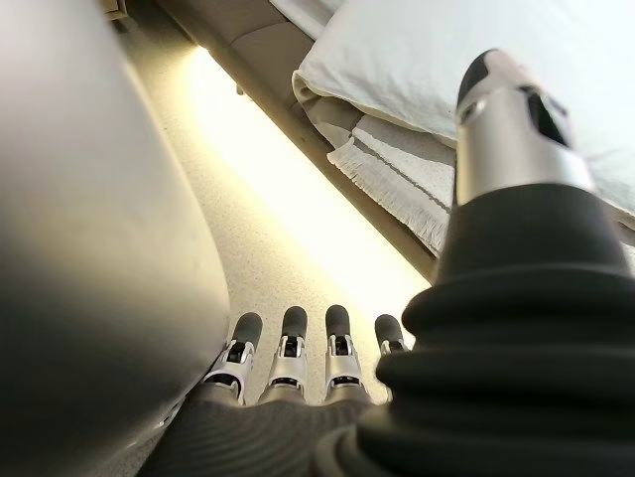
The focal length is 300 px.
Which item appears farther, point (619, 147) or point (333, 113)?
point (333, 113)

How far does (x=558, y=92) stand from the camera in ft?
1.484

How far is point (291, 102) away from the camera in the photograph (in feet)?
2.153

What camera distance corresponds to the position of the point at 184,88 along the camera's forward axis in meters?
0.792

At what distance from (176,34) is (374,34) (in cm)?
63.9

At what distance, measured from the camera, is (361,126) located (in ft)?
1.859

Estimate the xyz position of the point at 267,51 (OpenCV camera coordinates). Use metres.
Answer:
(-0.112, -0.430, 0.679)

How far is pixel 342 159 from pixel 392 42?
0.205 m

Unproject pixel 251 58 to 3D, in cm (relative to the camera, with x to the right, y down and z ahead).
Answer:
(-14.5, -40.8, 66.8)

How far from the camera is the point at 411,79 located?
1.578 ft

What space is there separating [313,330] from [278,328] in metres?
0.074

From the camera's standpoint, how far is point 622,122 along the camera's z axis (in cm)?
44.4

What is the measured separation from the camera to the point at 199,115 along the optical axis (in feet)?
2.539

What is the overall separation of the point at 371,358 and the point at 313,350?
12.7 cm

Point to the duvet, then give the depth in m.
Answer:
[427,60], 0.475 m

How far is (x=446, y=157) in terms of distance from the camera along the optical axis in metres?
0.524
